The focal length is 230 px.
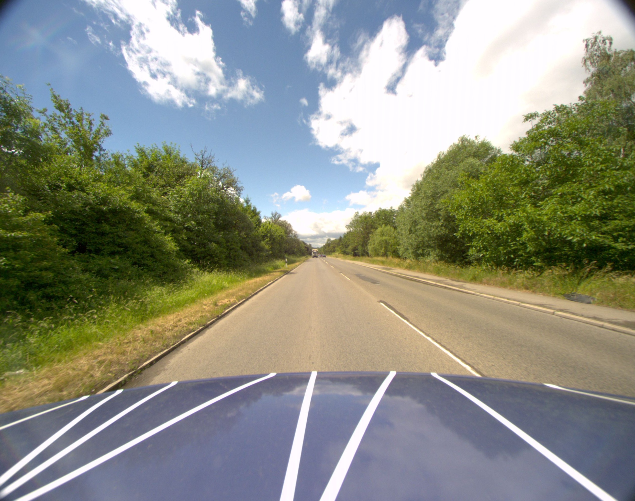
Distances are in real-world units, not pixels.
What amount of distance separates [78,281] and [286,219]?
56916 mm

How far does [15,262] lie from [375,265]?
95.4 feet

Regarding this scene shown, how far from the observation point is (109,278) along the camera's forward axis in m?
7.86

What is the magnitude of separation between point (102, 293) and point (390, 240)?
124 feet

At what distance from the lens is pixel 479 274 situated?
1233 cm

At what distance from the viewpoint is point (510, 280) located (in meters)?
10.1

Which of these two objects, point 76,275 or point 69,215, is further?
point 69,215

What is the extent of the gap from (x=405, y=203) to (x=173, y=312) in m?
24.2

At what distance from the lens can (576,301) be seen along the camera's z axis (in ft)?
24.7

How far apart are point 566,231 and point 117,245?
16.7 metres

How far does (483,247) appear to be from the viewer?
39.4 ft

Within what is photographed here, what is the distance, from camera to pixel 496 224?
37.7 ft

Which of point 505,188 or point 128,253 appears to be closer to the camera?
point 128,253

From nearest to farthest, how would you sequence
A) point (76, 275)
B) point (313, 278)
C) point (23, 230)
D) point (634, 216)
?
point (23, 230) < point (76, 275) < point (634, 216) < point (313, 278)

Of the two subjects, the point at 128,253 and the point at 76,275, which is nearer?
the point at 76,275

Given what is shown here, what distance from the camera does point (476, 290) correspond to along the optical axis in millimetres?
10566

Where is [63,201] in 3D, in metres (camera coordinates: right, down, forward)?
(-8.29, -1.60, 7.52)

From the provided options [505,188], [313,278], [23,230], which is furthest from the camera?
[313,278]

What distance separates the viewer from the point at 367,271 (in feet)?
69.9

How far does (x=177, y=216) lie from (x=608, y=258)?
68.1ft

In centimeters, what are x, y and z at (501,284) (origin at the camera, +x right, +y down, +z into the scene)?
(823, 156, 1050)

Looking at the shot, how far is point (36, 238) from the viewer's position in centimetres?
542

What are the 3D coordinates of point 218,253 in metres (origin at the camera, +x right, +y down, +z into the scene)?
(-6.46, 0.25, 15.03)
